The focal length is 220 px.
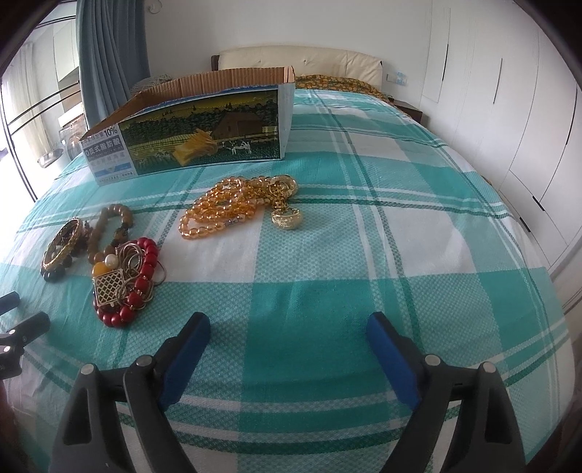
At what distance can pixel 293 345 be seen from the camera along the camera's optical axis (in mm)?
109

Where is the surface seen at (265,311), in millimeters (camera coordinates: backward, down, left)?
(-122, 34, 12)

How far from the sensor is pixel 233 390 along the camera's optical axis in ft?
0.306

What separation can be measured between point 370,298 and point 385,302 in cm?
1.0

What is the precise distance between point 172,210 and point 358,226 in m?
0.160

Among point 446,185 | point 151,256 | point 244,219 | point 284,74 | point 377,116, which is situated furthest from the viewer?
point 377,116

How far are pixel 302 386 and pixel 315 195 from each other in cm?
15.0

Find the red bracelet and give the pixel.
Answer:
(134, 276)

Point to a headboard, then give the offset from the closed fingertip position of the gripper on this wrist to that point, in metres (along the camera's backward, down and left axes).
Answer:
[301,60], offset (-1.439, -1.879, -0.143)

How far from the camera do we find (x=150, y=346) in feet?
0.343

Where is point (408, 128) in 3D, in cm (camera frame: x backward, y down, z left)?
(-33.7, -23.7, -23.4)

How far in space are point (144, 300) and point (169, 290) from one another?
1.9 cm

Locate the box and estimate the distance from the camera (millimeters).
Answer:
(204,138), 204 millimeters

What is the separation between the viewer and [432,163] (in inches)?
9.76

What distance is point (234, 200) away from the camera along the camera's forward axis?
16.5cm

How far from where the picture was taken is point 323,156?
0.239m

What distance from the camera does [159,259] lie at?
147 mm

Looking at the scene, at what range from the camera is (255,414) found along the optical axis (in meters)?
0.086

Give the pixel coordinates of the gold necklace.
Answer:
(232, 207)

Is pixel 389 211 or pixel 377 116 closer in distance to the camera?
pixel 389 211
